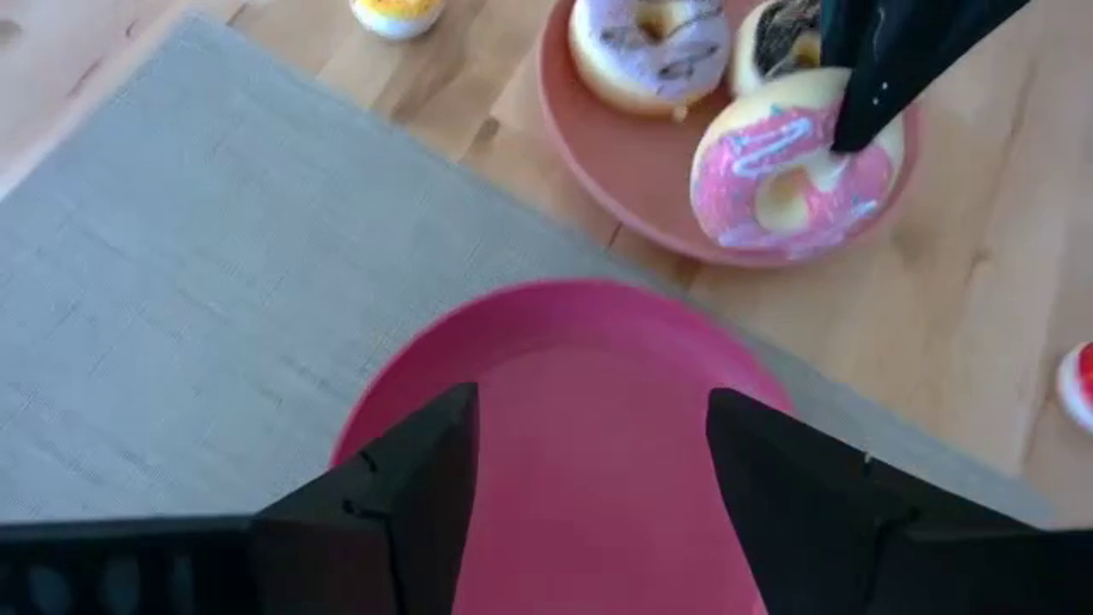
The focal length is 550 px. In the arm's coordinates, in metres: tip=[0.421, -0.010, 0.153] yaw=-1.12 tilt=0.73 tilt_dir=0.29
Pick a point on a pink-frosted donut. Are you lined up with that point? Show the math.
Pink-frosted donut: pixel (788, 197)
Spot straight below the gripper: (530, 473)
Gap right in the picture ≈ 0.102 m
Gap up in the picture ≈ 0.107 m
Picture right, in the arm's axes = (cos(yaw), sin(yaw)) = (cos(-1.12), sin(-1.12)) = (0.436, -0.900)
Picture up, in the arm's axes = (-sin(yaw), cos(yaw)) = (0.900, 0.436)
Move = gap right * picture right + gap up * picture up = 0.102 * (0.436, -0.900) + 0.107 * (0.900, 0.436) = (0.141, -0.045) m
Target = tip + move = (0.421, -0.010) + (0.141, -0.045) = (0.562, -0.055) m
Length of the move = sqrt(0.141^2 + (-0.045)^2) = 0.148 m
Lined up (within 0.02 m)? 0.148 >= 0.02, so no
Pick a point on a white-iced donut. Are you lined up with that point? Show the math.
White-iced donut: pixel (651, 48)
Spot straight below the gripper: (530, 473)
Gap right in the picture ≈ 0.052 m
Gap up in the picture ≈ 0.197 m
Picture right, in the arm's axes = (cos(yaw), sin(yaw)) = (cos(-1.12), sin(-1.12)) = (0.436, -0.900)
Picture up, in the arm's axes = (-sin(yaw), cos(yaw)) = (0.900, 0.436)
Move = gap right * picture right + gap up * picture up = 0.052 * (0.436, -0.900) + 0.197 * (0.900, 0.436) = (0.200, 0.039) m
Target = tip + move = (0.421, -0.010) + (0.200, 0.039) = (0.621, 0.029) m
Length of the move = sqrt(0.200^2 + 0.039^2) = 0.204 m
Lined up (within 0.02 m)? 0.204 >= 0.02, so no
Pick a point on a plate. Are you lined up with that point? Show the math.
Plate: pixel (602, 537)
Spot straight below the gripper: (530, 473)
Gap right in the picture ≈ 0.031 m
Gap up in the picture ≈ -0.025 m
Picture right, in the arm's axes = (cos(yaw), sin(yaw)) = (cos(-1.12), sin(-1.12)) = (0.436, -0.900)
Picture up, in the arm's axes = (-sin(yaw), cos(yaw)) = (0.900, 0.436)
Move = gap right * picture right + gap up * picture up = 0.031 * (0.436, -0.900) + (-0.025) * (0.900, 0.436) = (-0.009, -0.039) m
Target = tip + move = (0.421, -0.010) + (-0.009, -0.039) = (0.412, -0.049) m
Length of the move = sqrt((-0.009)^2 + (-0.039)^2) = 0.040 m
Lined up (within 0.02 m)? 0.040 >= 0.02, so no
